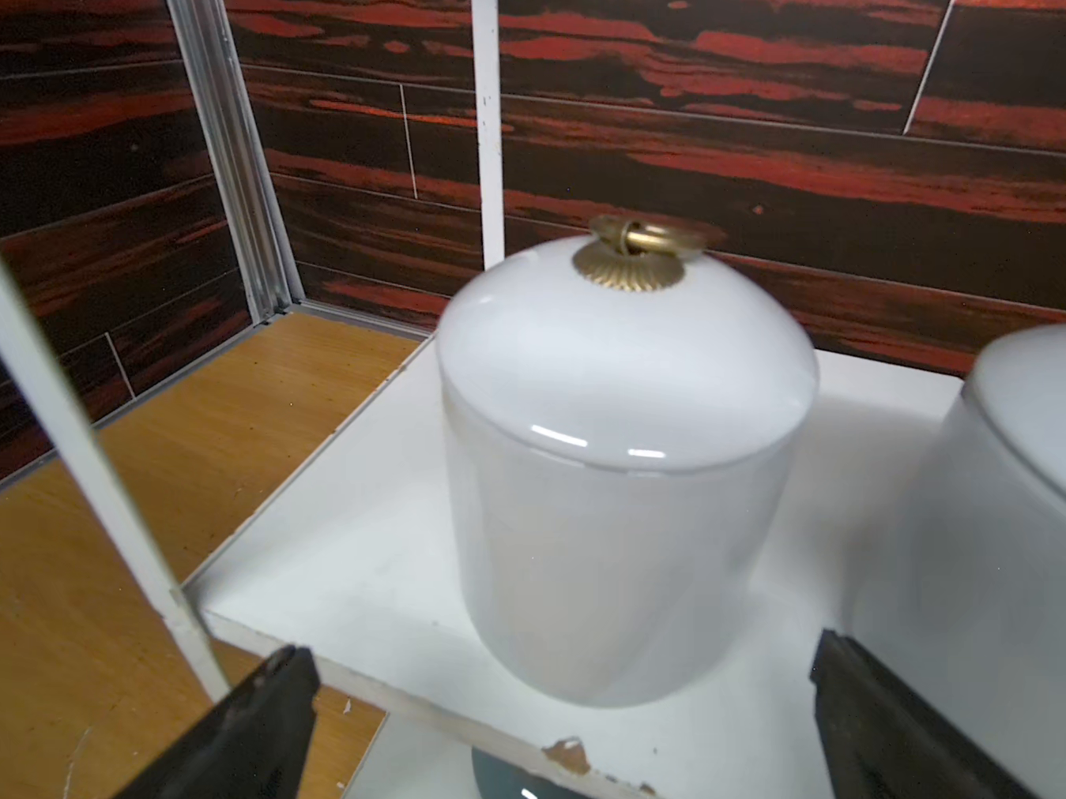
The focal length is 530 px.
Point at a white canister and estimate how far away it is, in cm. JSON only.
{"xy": [630, 374], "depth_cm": 8.4}
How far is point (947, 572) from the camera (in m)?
0.10
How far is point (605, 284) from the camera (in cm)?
9.4
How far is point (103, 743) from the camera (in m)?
0.30
